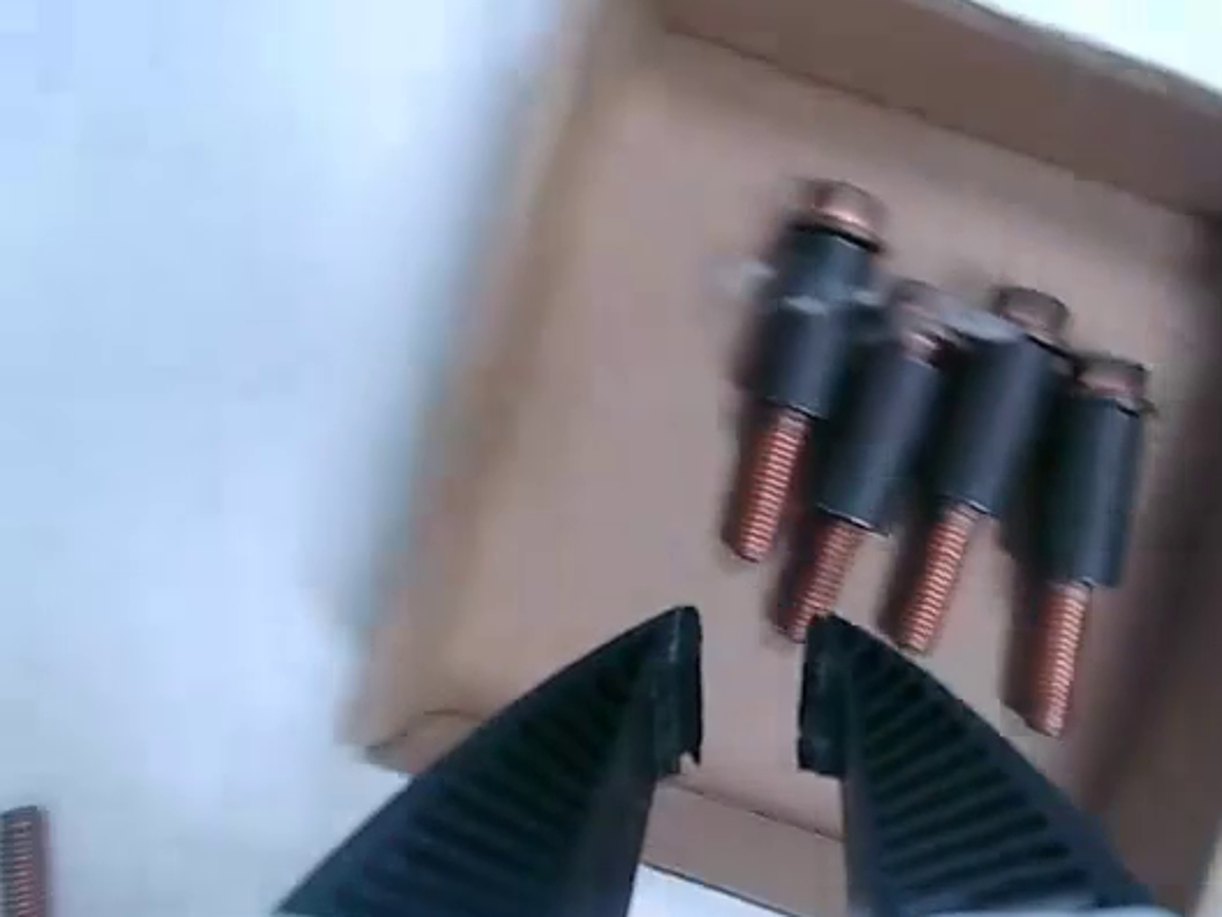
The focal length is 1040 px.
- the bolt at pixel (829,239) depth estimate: 20.4 cm.
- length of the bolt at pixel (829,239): 7.6 cm.
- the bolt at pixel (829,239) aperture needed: 1.6 cm.
